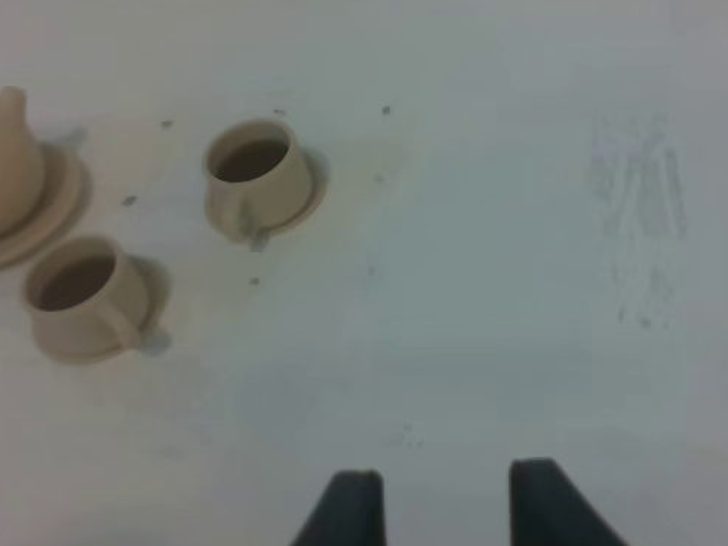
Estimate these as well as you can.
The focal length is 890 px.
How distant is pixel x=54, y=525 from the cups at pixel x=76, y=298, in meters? 0.410 m
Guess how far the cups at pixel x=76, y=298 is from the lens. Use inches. 19.5 in
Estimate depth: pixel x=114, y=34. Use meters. 0.715 m
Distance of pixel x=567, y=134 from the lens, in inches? 21.2 in
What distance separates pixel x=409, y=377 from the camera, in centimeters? 44.7 cm
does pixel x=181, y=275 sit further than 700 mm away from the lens Nope
